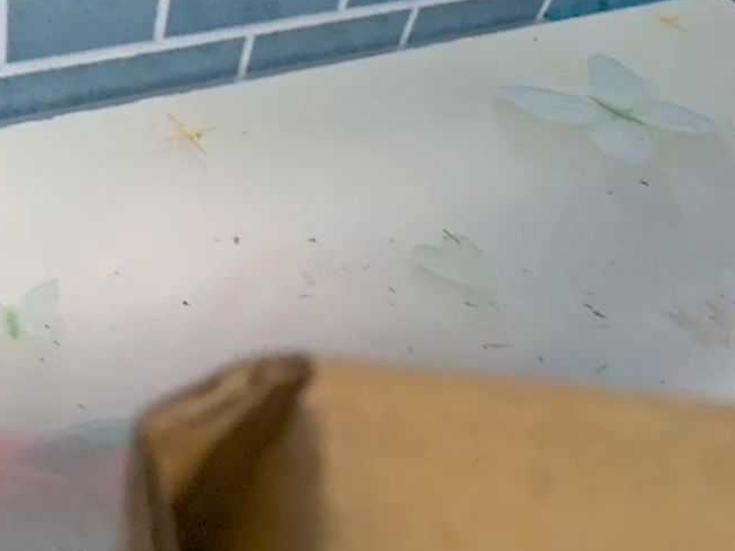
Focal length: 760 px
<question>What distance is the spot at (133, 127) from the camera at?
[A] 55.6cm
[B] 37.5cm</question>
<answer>B</answer>
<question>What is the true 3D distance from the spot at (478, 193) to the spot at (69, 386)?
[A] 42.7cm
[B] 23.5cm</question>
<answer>B</answer>
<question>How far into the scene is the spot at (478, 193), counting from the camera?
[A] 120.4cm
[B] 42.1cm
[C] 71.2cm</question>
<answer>B</answer>
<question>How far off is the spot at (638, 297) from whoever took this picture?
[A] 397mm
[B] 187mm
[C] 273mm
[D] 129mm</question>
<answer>A</answer>
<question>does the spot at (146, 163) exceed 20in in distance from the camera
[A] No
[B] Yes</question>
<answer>A</answer>
